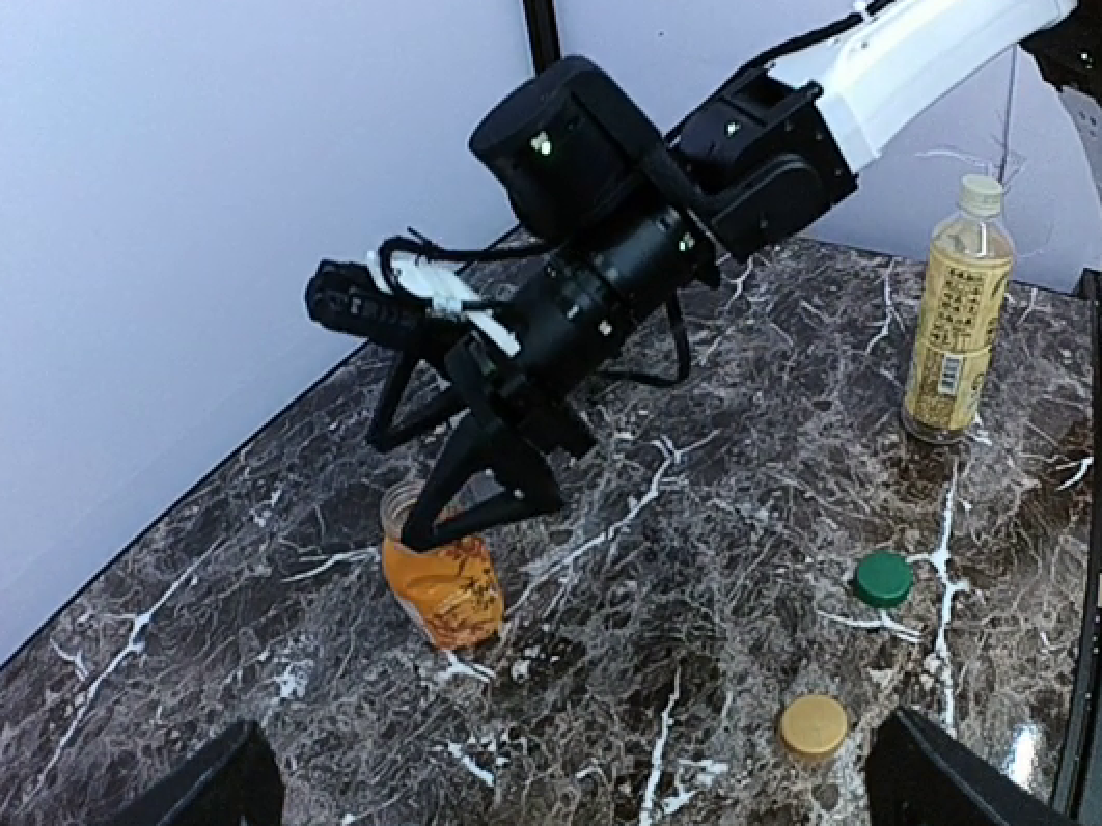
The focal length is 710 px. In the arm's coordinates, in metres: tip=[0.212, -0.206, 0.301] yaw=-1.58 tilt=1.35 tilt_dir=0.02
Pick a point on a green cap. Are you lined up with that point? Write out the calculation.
Green cap: pixel (883, 580)
Going straight down, the gripper lands: below the image
Offset right in the image ≈ 0.169 m
Offset up in the image ≈ 0.219 m
Image right, in the arm's axes = (cos(yaw), sin(yaw)) = (cos(-1.58), sin(-1.58)) = (-0.009, -1.000)
Image up, in the arm's axes = (-sin(yaw), cos(yaw)) = (1.000, -0.009)
Move = offset right × image right + offset up × image up = 0.169 × (-0.009, -1.000) + 0.219 × (1.000, -0.009) = (0.217, -0.171) m
New position = tip + move = (0.212, -0.206) + (0.217, -0.171) = (0.429, -0.377) m
Distance to move = √(0.217² + (-0.171)²) = 0.276 m
Lined up (within 0.02 m)? 0.276 ≥ 0.02, so no
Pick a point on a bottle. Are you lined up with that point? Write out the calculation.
Bottle: pixel (972, 258)
Going straight down, the gripper lands: below the image
Offset right in the image ≈ 0.258 m
Offset up in the image ≈ 0.344 m
Image right, in the arm's axes = (cos(yaw), sin(yaw)) = (cos(-1.58), sin(-1.58)) = (-0.009, -1.000)
Image up, in the arm's axes = (-sin(yaw), cos(yaw)) = (1.000, -0.009)
Move = offset right × image right + offset up × image up = 0.258 × (-0.009, -1.000) + 0.344 × (1.000, -0.009) = (0.342, -0.261) m
New position = tip + move = (0.212, -0.206) + (0.342, -0.261) = (0.554, -0.467) m
Distance to move = √(0.342² + (-0.261)²) = 0.430 m
Lined up (within 0.02 m)? 0.430 ≥ 0.02, so no
